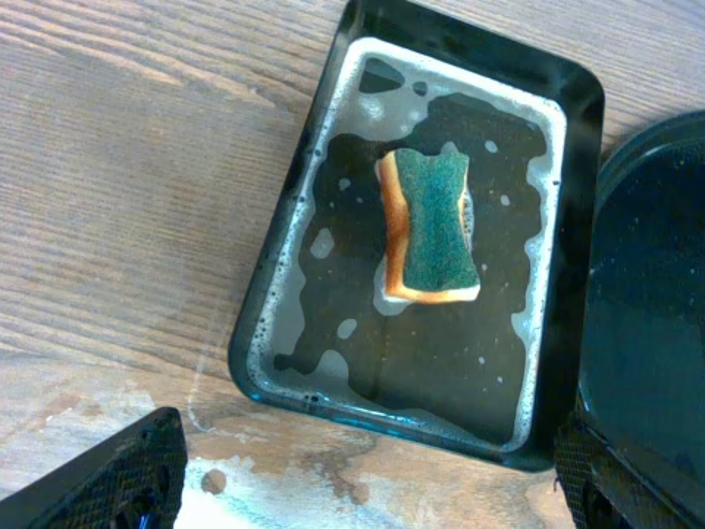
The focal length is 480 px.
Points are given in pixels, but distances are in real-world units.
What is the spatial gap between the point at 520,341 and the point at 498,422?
0.052m

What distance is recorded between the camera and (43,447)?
0.245m

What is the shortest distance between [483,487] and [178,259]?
0.727ft

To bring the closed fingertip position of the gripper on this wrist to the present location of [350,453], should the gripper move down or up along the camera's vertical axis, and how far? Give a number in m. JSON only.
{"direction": "down", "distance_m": 0.072}

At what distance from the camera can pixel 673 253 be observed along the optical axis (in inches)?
13.18

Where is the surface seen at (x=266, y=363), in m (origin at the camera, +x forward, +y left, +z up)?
(0.267, 0.047, -0.055)

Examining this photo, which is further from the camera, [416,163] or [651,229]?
[651,229]

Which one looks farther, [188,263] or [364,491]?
[188,263]

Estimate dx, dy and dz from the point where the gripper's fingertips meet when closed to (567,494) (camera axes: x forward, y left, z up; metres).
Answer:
(-0.006, -0.038, -0.010)

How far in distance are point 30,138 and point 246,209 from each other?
132 mm

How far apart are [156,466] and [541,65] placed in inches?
13.54

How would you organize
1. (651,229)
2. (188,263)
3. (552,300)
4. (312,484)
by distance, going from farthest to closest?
(651,229) → (552,300) → (188,263) → (312,484)

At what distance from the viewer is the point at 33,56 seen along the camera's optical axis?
12.00 inches

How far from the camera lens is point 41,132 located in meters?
0.291

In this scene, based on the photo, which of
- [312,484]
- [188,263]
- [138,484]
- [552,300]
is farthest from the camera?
[552,300]

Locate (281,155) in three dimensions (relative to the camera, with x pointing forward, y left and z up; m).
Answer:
(0.312, 0.046, 0.071)

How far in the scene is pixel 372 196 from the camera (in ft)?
1.015

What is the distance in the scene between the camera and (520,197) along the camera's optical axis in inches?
12.85

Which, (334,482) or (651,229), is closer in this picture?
(334,482)

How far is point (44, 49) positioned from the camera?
0.307m

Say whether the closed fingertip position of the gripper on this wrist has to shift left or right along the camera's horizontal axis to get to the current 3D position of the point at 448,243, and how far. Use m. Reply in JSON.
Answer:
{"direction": "right", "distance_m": 0.053}

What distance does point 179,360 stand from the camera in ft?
0.876

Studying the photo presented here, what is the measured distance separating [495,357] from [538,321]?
0.039 m

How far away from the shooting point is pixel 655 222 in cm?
34.0

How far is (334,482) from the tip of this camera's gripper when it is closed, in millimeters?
187

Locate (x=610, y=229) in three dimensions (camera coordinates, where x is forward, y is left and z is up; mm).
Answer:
(331, -184, 25)

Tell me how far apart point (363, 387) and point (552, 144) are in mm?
223
